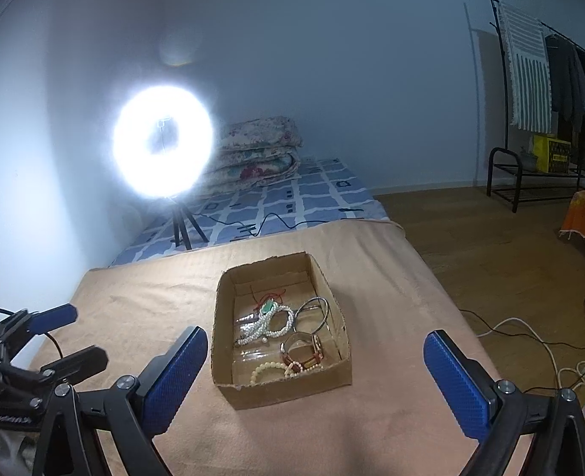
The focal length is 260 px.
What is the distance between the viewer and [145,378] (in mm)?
69

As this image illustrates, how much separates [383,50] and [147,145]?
154.7 cm

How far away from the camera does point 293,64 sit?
139.3 cm

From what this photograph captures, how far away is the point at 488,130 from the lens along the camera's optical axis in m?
1.515

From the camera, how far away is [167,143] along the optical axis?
2.110 ft

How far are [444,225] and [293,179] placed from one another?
2.811 ft

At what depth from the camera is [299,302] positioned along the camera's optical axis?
45.0cm

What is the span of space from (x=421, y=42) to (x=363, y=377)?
1983 millimetres

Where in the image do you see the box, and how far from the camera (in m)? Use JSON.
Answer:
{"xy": [285, 395], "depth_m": 0.274}

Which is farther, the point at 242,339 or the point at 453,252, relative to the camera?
the point at 453,252

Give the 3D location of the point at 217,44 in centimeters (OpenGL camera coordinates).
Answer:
(-50.5, 124.9, -130.2)

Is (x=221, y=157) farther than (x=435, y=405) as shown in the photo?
Yes

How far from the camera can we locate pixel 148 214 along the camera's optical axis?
3.766 ft

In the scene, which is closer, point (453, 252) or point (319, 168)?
point (453, 252)

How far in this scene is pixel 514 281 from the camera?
766 millimetres

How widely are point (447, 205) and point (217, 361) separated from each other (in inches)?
65.58

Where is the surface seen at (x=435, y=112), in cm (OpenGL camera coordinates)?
(99.1, 91.0, -151.0)

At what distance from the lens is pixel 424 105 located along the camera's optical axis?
4.899ft
